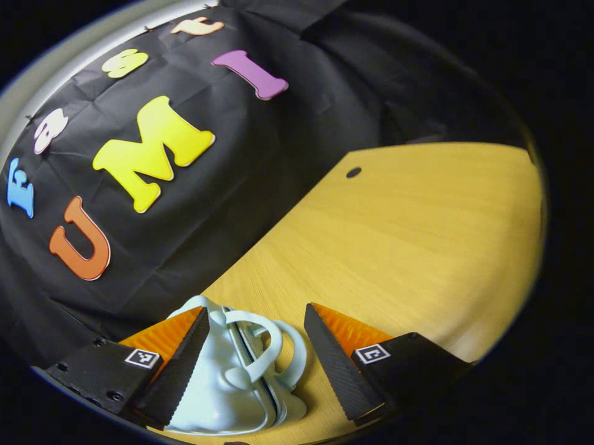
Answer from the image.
the desk at (407, 248) vs pixel (375, 161), which is further away
Answer: Looks like pixel (375, 161).
Quick check: how far is the desk at (407, 248) from pixel (96, 272)? No need to be exact.
Answer: The distance is about 0.88 m.
What is the distance between the camera and pixel (96, 272)? No need to be exact.
Answer: Roughly 0.40 m from the viewpoint.
Can you measure pixel (292, 261) to pixel (185, 202)? No need to be exact.
Answer: They're about 0.35 m apart.
Estimate depth: pixel (185, 202). No need to be exact.
Answer: Its depth is about 0.50 m.
how far away is pixel (375, 161) from pixel (111, 227)
No need to be exact.
Answer: Looks like 0.84 m.
How far is pixel (192, 238) from me, looking through this camera? No need to be exact.
Answer: Roughly 0.53 m from the viewpoint.
What is the direct line distance between pixel (302, 235) and pixel (192, 238)? No need to be exact.
Answer: About 0.32 m, straight-line.
